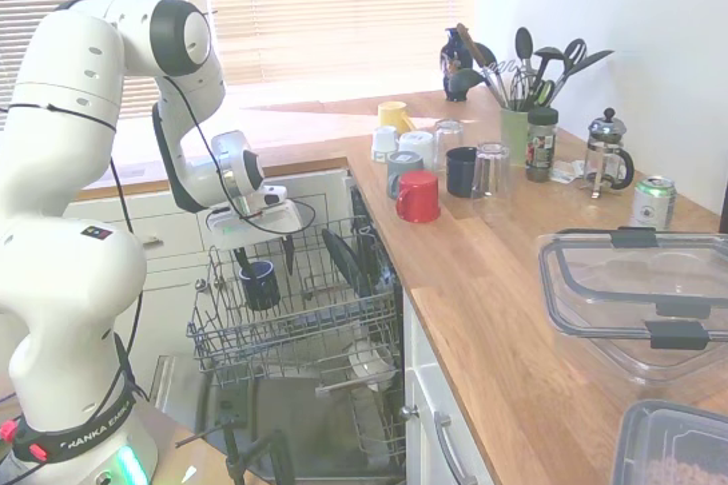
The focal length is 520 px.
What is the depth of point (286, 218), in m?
1.16
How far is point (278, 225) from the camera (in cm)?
116.7
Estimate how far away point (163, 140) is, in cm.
91.7
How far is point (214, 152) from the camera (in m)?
1.11
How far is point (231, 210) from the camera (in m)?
1.14
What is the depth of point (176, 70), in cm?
69.4
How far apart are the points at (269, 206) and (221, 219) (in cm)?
11.4
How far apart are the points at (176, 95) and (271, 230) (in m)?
0.42
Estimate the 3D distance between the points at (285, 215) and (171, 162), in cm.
29.4
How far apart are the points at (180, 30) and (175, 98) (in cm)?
20.1
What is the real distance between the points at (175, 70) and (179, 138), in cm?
24.7
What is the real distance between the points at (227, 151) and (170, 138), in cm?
15.3
